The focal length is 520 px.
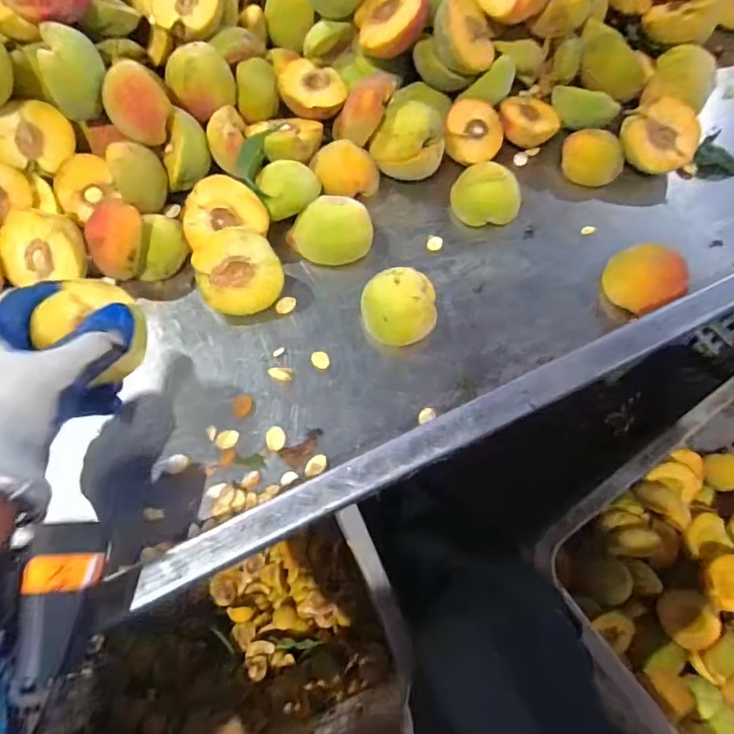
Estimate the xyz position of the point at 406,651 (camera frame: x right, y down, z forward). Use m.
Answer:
(0.034, 0.242, 0.435)

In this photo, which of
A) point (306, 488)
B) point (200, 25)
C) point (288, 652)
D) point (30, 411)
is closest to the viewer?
point (30, 411)

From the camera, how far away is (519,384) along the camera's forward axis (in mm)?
333

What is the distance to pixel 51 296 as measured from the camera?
307 mm

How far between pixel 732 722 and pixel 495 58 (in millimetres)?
742

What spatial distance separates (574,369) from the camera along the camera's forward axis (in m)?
0.341

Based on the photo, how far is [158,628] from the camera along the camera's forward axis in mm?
598

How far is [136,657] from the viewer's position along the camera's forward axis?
1.884 feet

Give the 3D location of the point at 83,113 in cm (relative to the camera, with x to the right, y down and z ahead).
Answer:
(-22.1, -19.8, 40.6)

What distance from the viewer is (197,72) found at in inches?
16.77

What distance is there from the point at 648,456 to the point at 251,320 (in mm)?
388

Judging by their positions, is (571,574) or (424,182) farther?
(571,574)

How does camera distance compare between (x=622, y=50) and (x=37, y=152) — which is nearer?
(x=37, y=152)

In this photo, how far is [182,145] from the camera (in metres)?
0.418

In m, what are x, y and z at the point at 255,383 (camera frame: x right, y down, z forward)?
(-0.083, 0.012, 0.385)

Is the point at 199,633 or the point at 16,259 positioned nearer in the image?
the point at 16,259

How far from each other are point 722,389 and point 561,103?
1.047 ft

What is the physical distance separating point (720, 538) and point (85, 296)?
728mm

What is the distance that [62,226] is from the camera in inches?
15.07

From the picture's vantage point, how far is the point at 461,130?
1.456 ft

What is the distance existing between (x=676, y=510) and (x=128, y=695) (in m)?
0.658

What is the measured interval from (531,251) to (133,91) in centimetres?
33.3

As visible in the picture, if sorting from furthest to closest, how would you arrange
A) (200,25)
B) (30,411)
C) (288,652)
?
1. (288,652)
2. (200,25)
3. (30,411)
